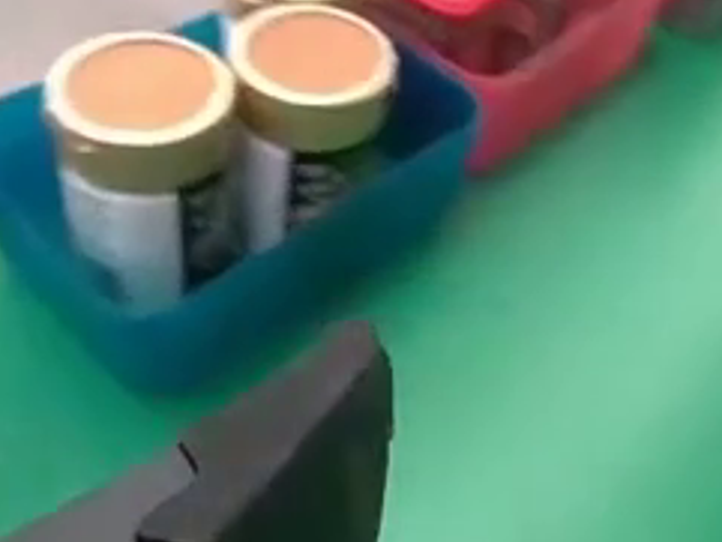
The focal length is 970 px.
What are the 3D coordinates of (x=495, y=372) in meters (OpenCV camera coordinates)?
(0.059, 0.044, 0.418)

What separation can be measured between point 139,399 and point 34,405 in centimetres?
3.7

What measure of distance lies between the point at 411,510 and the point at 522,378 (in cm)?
7.8

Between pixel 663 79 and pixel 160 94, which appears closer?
pixel 160 94

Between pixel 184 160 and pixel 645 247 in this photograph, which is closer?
pixel 184 160

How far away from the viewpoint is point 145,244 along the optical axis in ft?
1.183

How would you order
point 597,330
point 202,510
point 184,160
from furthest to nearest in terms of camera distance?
point 597,330 → point 184,160 → point 202,510

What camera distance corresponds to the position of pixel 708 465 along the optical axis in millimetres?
395

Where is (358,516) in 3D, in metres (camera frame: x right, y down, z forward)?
(0.000, 0.022, 0.091)

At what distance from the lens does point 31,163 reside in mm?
434

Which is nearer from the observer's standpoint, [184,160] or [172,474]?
[172,474]

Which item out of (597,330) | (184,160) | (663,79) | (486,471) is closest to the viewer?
(184,160)

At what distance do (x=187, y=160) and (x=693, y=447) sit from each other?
236mm

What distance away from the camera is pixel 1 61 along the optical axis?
173.3 cm

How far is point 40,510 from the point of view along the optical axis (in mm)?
368

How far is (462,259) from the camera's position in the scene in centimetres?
45.7

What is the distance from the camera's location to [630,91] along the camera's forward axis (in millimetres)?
551

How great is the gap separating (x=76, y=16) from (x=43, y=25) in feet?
0.193

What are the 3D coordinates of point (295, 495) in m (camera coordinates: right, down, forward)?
(-0.004, 0.017, 0.075)

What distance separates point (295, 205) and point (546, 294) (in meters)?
0.133

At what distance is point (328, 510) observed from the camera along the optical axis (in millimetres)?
83

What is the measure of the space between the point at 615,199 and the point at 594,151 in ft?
0.120

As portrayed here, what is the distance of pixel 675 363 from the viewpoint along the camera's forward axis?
1.401ft
